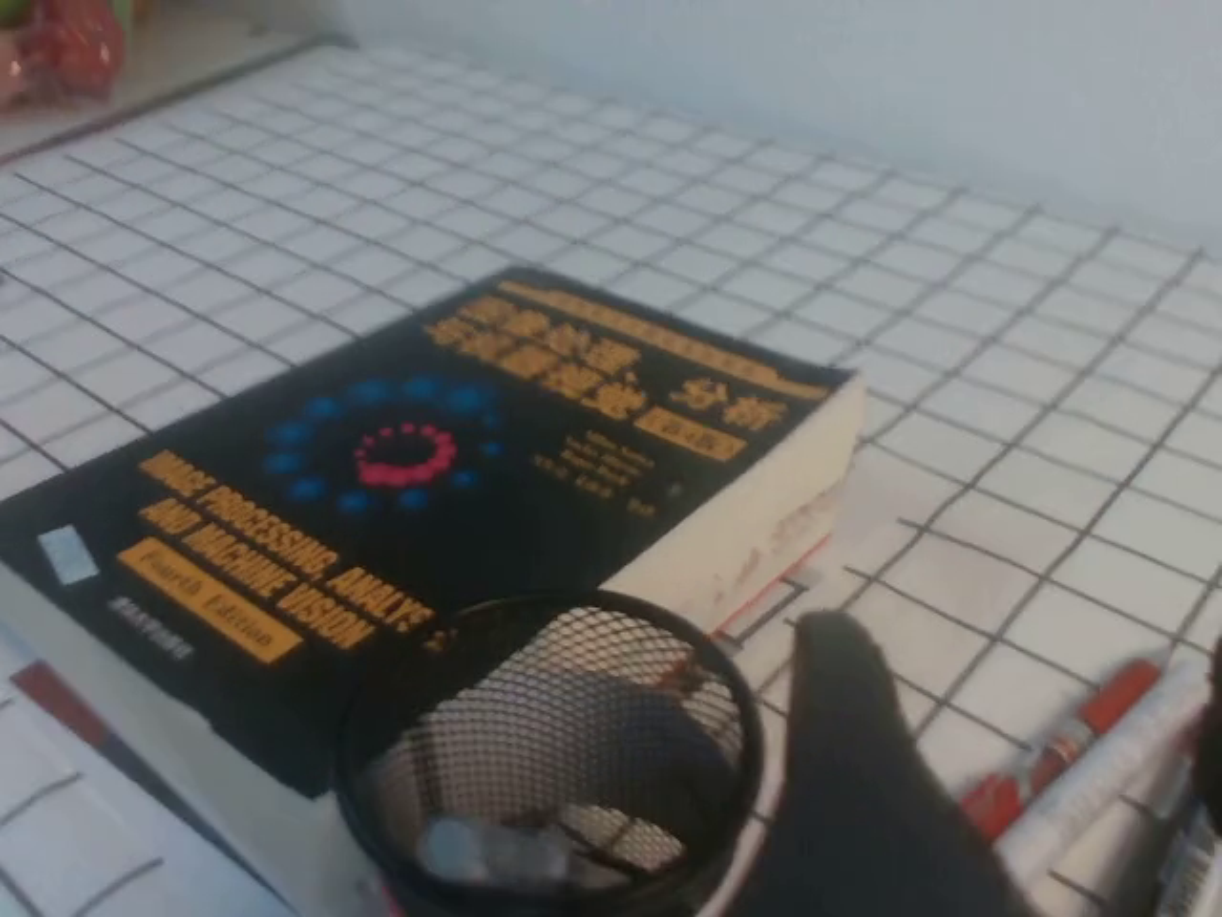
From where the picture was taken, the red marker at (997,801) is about 339 mm away.
